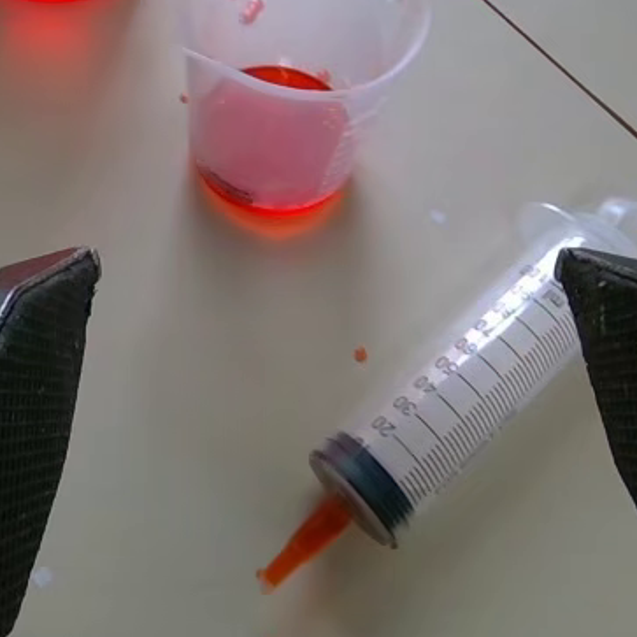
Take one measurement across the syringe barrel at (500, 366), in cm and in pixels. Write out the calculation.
Physical span ≈ 3.4 cm
Endpoints: (456, 326), (533, 395)
Span in the image = √((533 - 456)² + (395 - 326)²) = 103 px
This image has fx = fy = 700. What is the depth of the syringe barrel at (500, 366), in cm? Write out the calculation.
Depth = focal length · physical span / span in the image = 700 · 3.4 / 103 = 23.1 cm
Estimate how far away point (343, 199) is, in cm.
28.3
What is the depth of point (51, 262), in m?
0.094
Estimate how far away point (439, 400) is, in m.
0.224
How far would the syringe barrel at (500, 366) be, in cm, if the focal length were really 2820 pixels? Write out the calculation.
Depth = focal length · physical span / span in the image = 2820 · 3.4 / 103 = 93.1 cm
